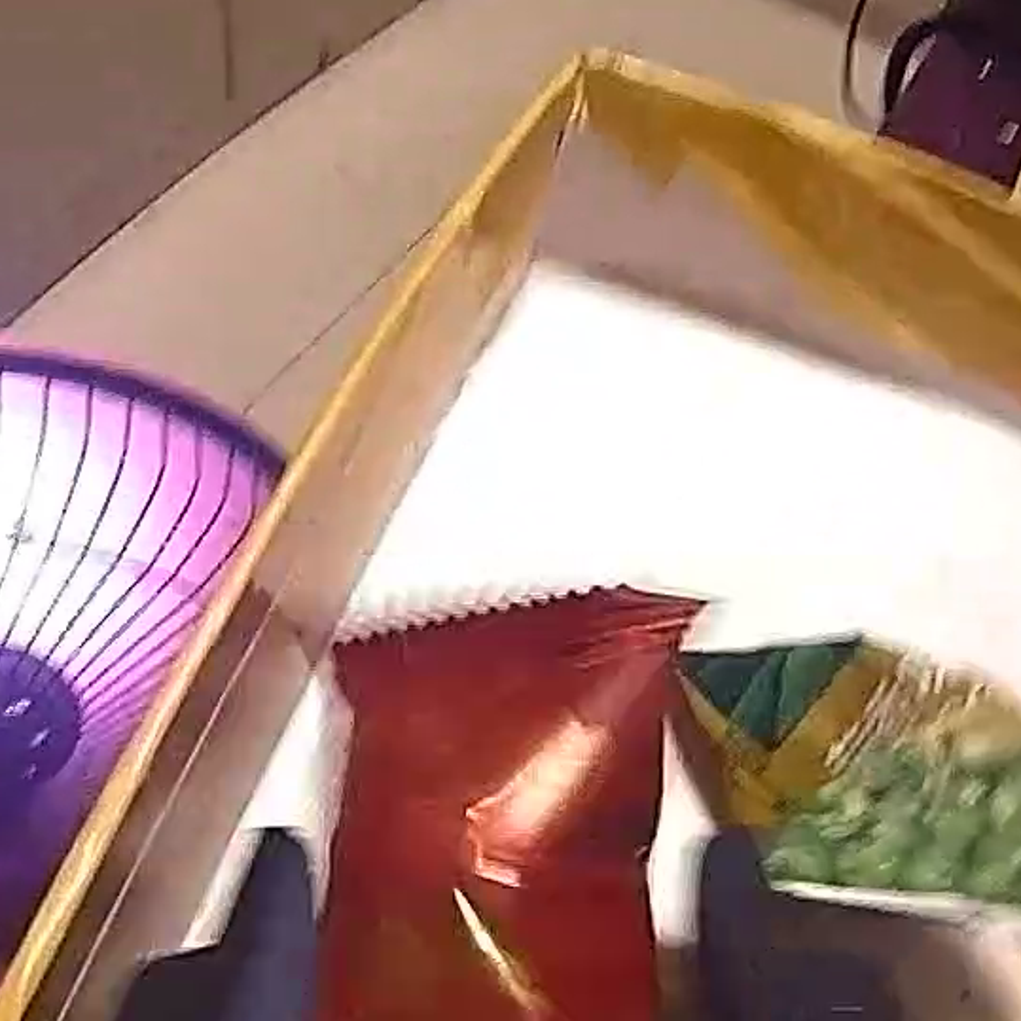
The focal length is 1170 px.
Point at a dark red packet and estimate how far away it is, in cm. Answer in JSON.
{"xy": [489, 984], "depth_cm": 10.4}
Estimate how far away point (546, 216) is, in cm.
18.5
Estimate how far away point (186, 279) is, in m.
1.12
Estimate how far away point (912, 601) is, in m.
0.17
